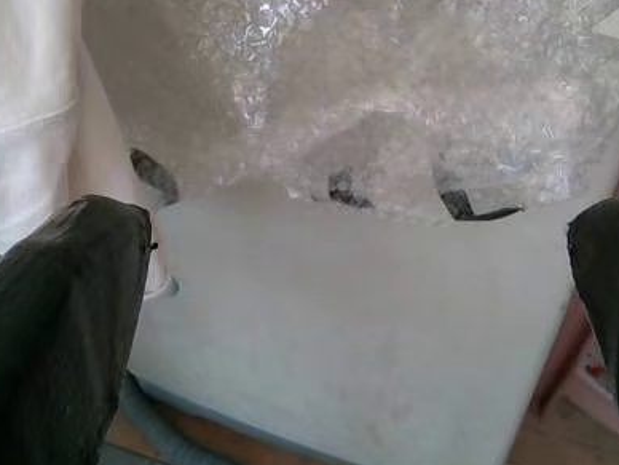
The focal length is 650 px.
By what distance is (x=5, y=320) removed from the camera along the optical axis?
0.214 ft

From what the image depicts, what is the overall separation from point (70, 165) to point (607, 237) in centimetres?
24.4

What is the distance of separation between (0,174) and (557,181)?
26.4 centimetres

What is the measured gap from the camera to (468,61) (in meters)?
0.314

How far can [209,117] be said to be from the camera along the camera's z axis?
1.252ft

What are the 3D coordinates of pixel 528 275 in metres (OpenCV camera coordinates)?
(0.149, 0.029, 0.442)

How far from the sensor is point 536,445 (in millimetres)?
885

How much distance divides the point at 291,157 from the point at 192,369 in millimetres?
514

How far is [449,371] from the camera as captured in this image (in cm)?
57.7

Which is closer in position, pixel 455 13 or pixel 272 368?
pixel 455 13

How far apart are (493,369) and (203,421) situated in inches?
19.12

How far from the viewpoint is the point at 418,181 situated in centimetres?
35.6

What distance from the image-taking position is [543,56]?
11.95 inches

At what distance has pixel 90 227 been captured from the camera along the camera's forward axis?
0.278 feet

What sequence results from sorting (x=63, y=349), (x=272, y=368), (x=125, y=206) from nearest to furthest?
(x=63, y=349) < (x=125, y=206) < (x=272, y=368)

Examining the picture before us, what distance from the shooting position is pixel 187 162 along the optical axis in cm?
40.7

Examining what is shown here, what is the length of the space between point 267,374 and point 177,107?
0.429 meters

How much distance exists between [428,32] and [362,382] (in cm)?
42.5

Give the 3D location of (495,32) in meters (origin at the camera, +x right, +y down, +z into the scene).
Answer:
(0.089, -0.096, 0.304)

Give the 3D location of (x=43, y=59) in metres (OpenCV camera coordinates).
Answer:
(-0.101, -0.066, 0.243)

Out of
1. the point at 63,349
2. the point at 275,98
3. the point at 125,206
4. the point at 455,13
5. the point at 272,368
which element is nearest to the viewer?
the point at 63,349
